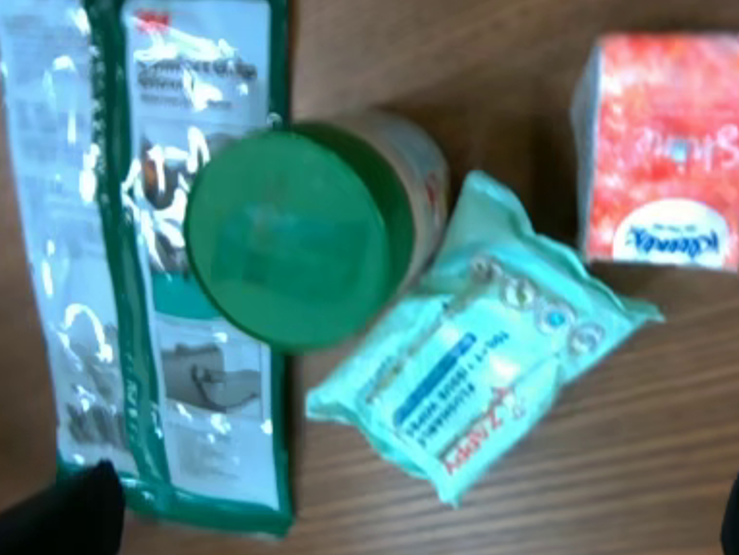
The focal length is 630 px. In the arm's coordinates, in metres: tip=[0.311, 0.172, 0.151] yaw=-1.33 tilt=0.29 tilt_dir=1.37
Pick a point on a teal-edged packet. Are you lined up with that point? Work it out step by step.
Teal-edged packet: at (507, 321)
Spot straight below the gripper: (524, 258)
Offset right in the image: about -0.004 m
Offset up in the image: about -0.023 m
Image right, in the arm's axes = (cos(yaw), sin(yaw)) = (cos(-1.33), sin(-1.33)) = (0.238, -0.971)
Image up, in the arm's axes = (-sin(yaw), cos(yaw)) = (0.971, 0.238)
Move = offset right * image right + offset up * image up = -0.004 * (0.238, -0.971) + (-0.023) * (0.971, 0.238) = (-0.023, -0.002) m
Target = tip + move = (0.311, 0.172) + (-0.023, -0.002) = (0.288, 0.170) m
Length of the move = sqrt((-0.023)^2 + (-0.002)^2) = 0.023 m
Lined up (within 0.02 m)? 0.023 >= 0.02, so no
